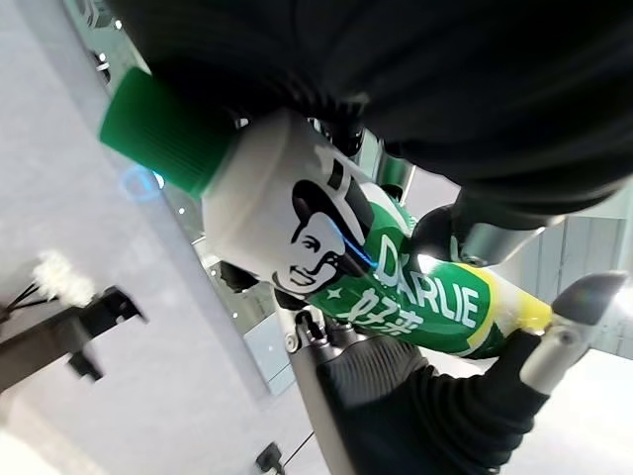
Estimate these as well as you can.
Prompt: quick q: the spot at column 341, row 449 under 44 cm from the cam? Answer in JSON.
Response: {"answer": true}

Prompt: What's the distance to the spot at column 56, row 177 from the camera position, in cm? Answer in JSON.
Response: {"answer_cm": 38.8}

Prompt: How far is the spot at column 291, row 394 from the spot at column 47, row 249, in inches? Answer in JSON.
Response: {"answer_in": 23.0}

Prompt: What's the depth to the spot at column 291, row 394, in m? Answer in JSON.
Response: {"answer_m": 0.773}

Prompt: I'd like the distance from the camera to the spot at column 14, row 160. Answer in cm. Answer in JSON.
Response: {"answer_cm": 35.8}

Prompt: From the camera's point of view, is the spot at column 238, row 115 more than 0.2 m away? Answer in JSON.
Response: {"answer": false}

